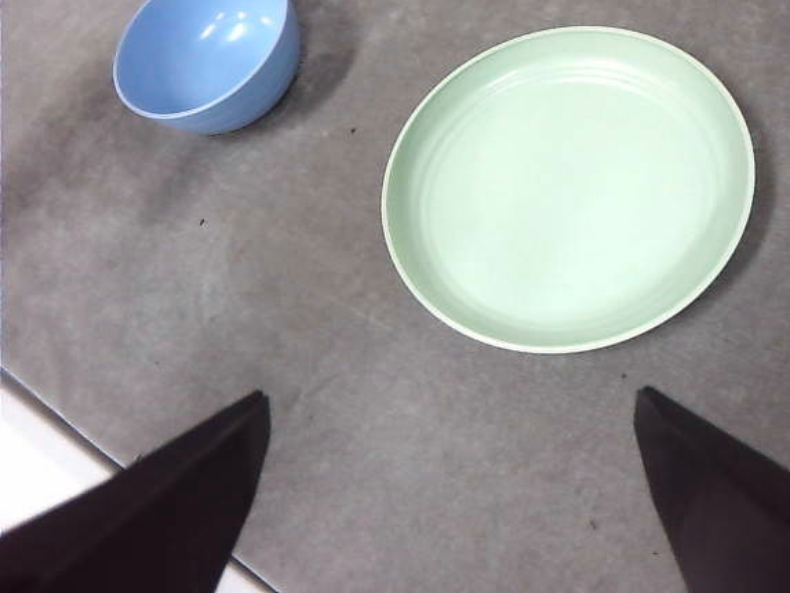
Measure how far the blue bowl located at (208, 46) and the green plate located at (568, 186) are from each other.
0.310 meters.
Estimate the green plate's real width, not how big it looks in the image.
0.198 meters.
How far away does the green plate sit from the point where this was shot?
0.358 meters.
